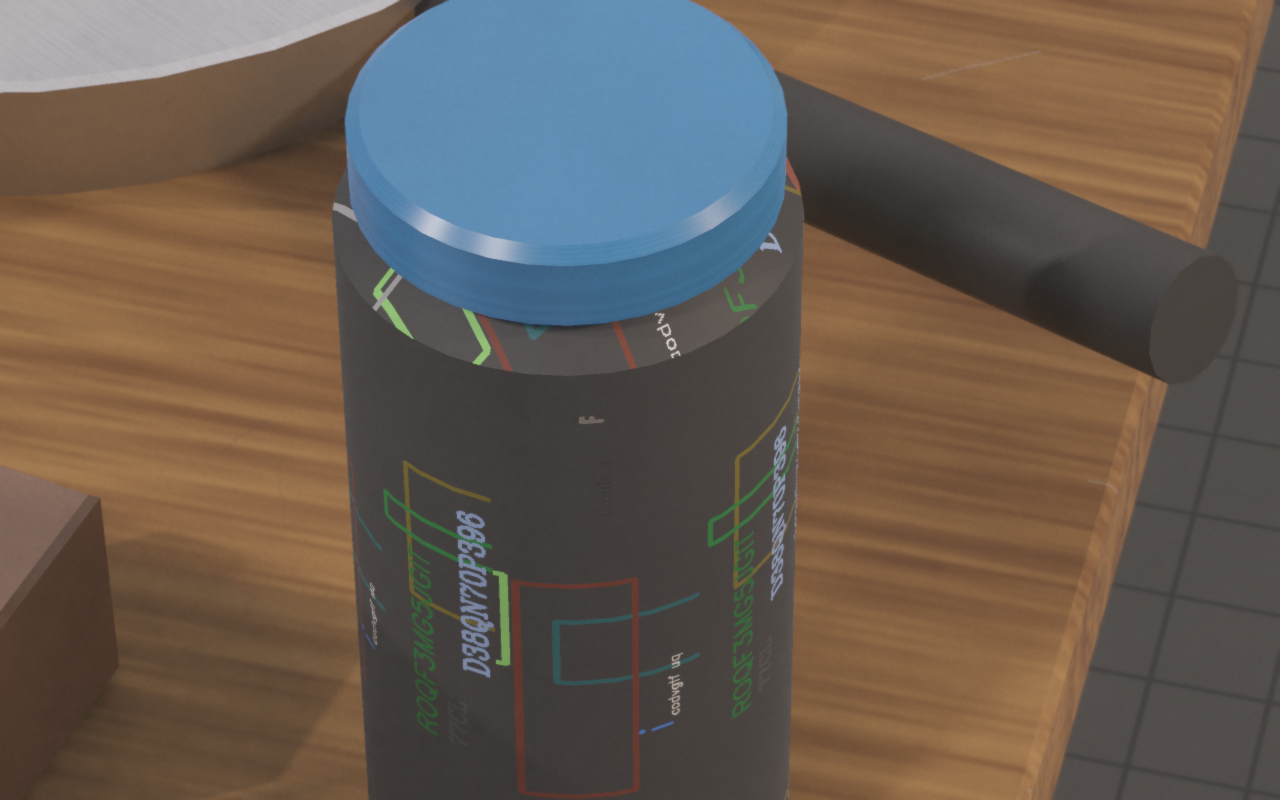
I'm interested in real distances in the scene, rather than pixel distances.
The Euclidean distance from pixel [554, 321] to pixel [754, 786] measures 11 centimeters.
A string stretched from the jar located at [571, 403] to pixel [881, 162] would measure 15 centimeters.
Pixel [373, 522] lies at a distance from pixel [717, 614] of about 5 centimeters.
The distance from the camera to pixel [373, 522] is 72 centimeters.
